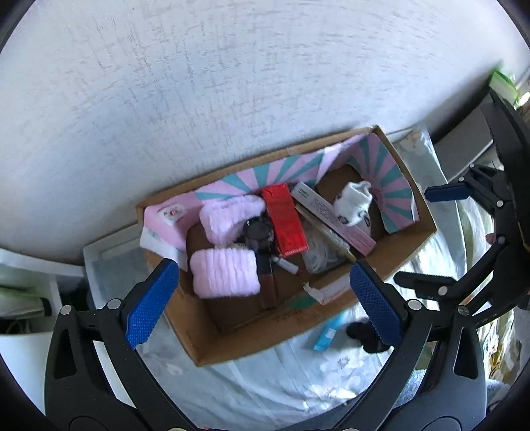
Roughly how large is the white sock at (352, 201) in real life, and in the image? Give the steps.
True size ≈ 4.9 cm
Opposite edges: (351, 181), (355, 225)
Size in the image = √((355 − 351)² + (225 − 181)²) = 44 px
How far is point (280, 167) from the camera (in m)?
0.216
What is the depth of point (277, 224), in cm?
23.6
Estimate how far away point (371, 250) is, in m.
0.241
